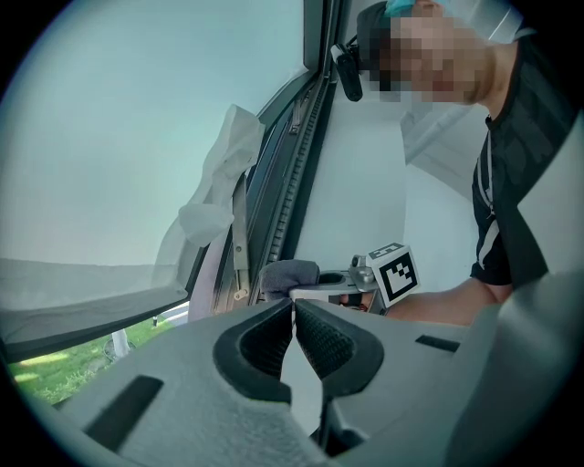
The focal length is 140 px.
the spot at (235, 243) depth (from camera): 257mm
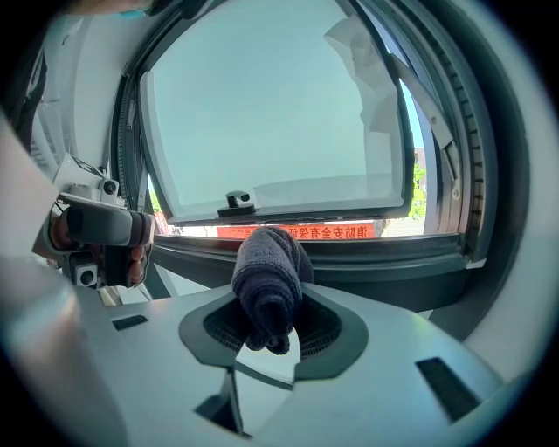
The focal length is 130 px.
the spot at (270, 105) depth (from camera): 232mm
